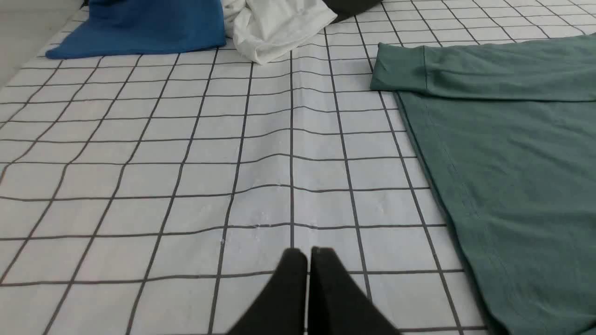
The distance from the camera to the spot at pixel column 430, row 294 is 0.263 m.
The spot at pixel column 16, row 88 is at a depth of 0.490 m.
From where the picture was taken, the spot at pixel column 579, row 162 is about 0.352 m away.
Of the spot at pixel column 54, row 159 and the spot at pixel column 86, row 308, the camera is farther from the spot at pixel column 54, row 159.
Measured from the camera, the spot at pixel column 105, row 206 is 0.333 m away.
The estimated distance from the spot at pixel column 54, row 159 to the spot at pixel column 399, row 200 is 0.305 m.
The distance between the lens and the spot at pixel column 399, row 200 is 0.327 m.
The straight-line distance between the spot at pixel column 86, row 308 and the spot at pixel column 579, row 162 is 0.388 m.
